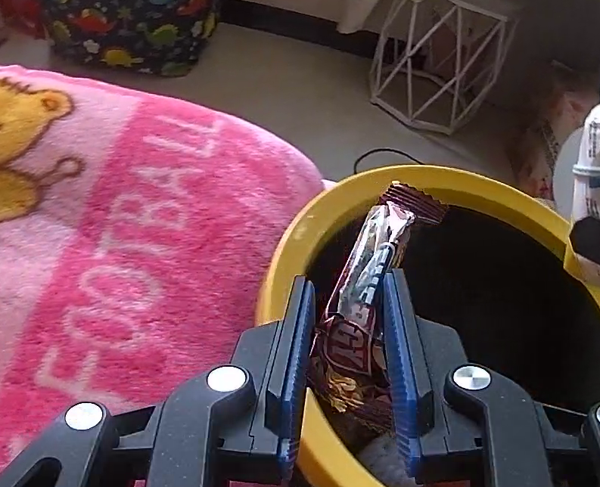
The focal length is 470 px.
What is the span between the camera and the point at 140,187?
0.974 feet

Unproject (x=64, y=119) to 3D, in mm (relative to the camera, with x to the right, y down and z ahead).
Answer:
(-182, -88, 315)

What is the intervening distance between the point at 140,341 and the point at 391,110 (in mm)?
1188

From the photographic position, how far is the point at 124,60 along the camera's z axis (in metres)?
1.109

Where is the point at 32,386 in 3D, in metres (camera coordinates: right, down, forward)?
(-0.137, 0.077, 0.202)

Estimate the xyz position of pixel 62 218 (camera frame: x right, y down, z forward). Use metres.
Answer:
(-0.155, -0.012, 0.276)

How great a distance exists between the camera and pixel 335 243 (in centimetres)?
29.3

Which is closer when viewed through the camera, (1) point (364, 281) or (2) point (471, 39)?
(1) point (364, 281)

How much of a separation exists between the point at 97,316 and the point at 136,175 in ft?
0.351

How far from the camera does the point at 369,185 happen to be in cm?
30.8

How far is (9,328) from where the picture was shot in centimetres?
21.8

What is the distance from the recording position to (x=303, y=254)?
0.856 ft

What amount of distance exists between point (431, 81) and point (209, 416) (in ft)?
4.698

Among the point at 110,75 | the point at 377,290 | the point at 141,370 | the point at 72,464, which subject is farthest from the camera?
the point at 110,75

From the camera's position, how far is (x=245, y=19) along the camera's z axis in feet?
4.616

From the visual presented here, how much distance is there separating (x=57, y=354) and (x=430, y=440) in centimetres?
21.2

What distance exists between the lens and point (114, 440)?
2.81 inches

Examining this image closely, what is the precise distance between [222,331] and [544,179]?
1022 mm

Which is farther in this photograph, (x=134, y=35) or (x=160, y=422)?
(x=134, y=35)

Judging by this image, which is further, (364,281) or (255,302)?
(255,302)

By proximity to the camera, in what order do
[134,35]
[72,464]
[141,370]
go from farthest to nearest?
[134,35] → [141,370] → [72,464]

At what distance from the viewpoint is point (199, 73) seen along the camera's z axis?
1245 mm

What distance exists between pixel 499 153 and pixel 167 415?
1386 millimetres
